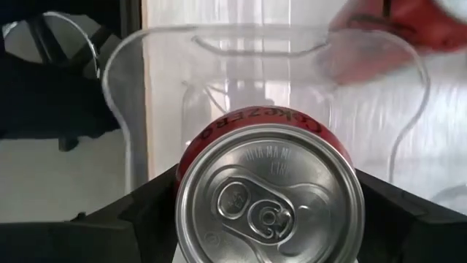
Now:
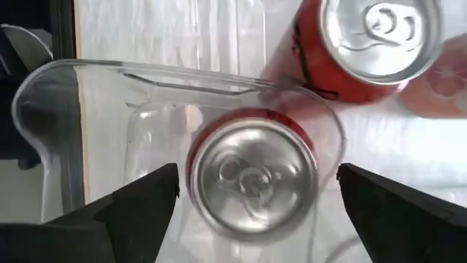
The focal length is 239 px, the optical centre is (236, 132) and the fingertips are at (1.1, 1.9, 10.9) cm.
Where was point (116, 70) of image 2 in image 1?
[186, 37]
